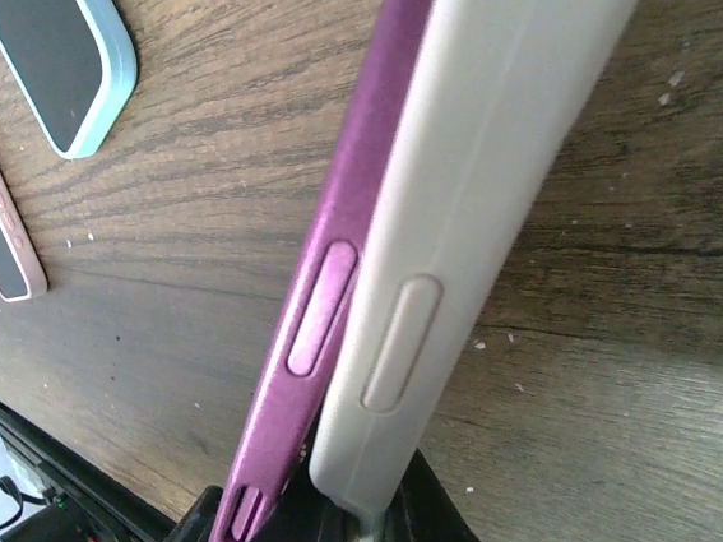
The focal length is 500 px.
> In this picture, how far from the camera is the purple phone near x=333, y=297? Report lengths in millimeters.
Looks like 57 mm.
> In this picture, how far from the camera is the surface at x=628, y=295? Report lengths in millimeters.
Looks like 99 mm.
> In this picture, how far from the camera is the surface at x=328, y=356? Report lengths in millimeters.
Looks like 60 mm.
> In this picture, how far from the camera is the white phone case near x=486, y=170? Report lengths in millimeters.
Looks like 46 mm.
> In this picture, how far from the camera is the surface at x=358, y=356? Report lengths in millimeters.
Looks like 56 mm.
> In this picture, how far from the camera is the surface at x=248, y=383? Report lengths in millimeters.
Looks like 204 mm.
